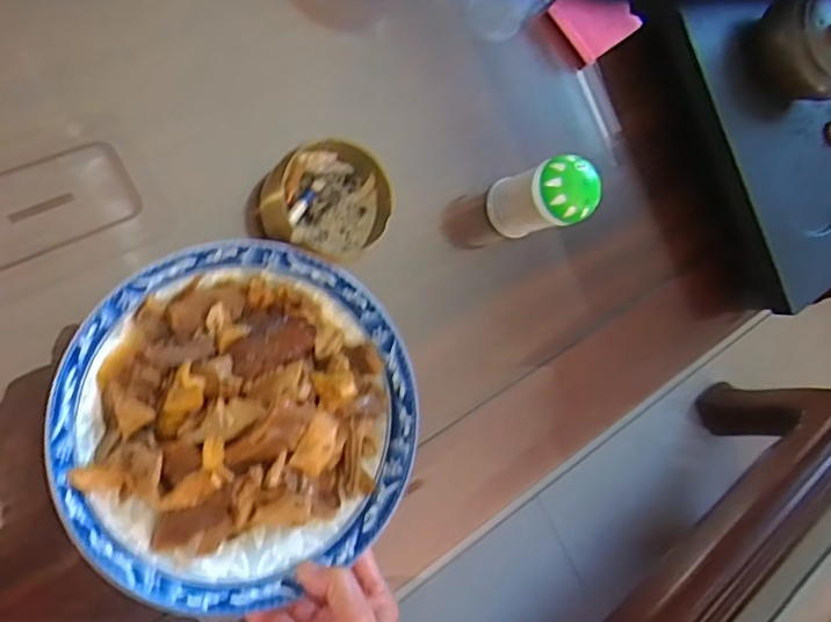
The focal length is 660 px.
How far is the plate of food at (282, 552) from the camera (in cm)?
39.5
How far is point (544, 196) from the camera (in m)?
0.47
